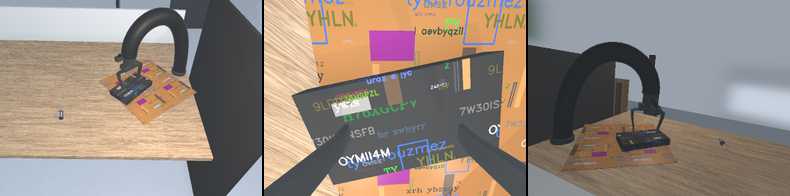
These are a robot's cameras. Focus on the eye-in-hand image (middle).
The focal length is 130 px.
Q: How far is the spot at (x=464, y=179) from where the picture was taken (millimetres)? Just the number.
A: 220
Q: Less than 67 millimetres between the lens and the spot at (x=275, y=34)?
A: No.
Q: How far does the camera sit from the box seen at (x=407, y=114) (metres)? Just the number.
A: 0.14
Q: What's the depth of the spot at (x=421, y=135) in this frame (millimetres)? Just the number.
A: 154
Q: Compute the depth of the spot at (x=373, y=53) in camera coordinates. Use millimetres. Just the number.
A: 152
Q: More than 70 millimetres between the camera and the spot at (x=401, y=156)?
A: Yes.
